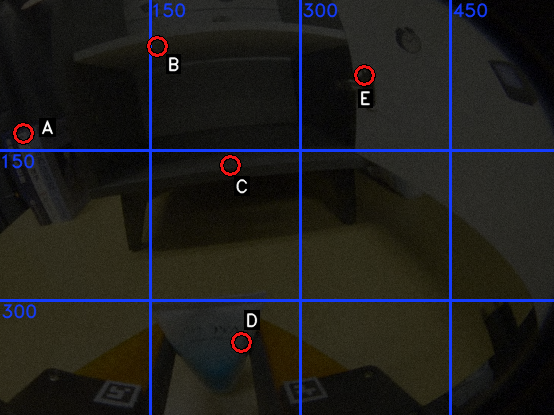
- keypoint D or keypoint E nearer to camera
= keypoint D
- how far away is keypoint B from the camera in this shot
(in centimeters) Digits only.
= 22.4
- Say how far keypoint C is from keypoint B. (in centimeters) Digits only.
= 21.0
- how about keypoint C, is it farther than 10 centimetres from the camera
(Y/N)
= Y
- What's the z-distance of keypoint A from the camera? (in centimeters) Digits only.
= 27.4
